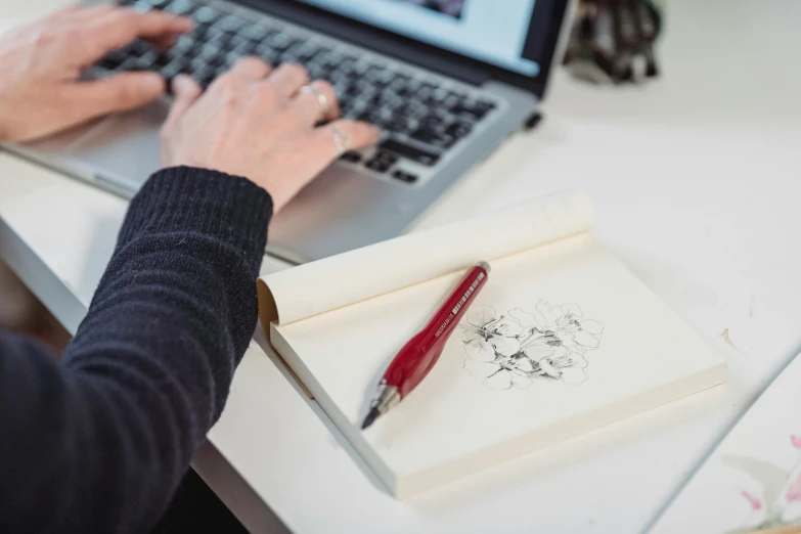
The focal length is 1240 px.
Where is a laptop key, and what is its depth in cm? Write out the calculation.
Location: (411, 151)
Opposite edges: (381, 143), (438, 160)
Size in the image = √((438 − 381)² + (160 − 143)²) = 59 px
Real size ≈ 4.0 cm
Distance = focal length × real size / size in the image = 1240 × 4.0 / 59 = 84.1 cm
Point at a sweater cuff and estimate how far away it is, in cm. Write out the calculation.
Location: (202, 208)
Opposite edges: (132, 202), (271, 214)
Size in the image = √((271 − 132)² + (214 − 202)²) = 140 px
Real size ≈ 8.1 cm
Distance = focal length × real size / size in the image = 1240 × 8.1 / 140 = 71.7 cm
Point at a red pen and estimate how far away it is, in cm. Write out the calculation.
Location: (427, 346)
Opposite edges: (363, 428), (488, 264)
Size in the image = √((488 − 363)² + (428 − 264)²) = 206 px
Real size ≈ 10.8 cm
Distance = focal length × real size / size in the image = 1240 × 10.8 / 206 = 65.0 cm
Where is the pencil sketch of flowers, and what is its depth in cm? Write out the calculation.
Location: (529, 345)
Opposite edges: (464, 348), (599, 341)
Size in the image = √((599 − 464)² + (348 − 341)²) = 135 px
Real size ≈ 7.4 cm
Distance = focal length × real size / size in the image = 1240 × 7.4 / 135 = 68.0 cm
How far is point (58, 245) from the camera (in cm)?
75.8
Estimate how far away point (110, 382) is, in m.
0.608
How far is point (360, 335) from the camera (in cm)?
67.6
